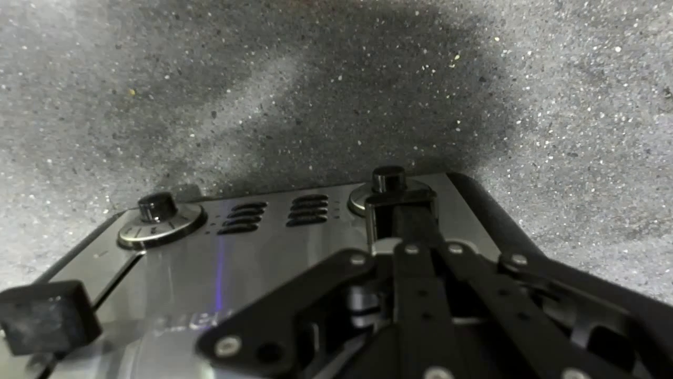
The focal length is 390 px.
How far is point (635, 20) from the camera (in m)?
0.235
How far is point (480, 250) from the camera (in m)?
0.165
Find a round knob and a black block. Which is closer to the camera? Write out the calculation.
Round knob: at (157, 206), depth: about 22.1 cm
Black block: at (50, 324), depth: about 13.2 cm
Comparison: 13.2 < 22.1
Closer to the camera: black block
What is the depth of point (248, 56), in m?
0.237
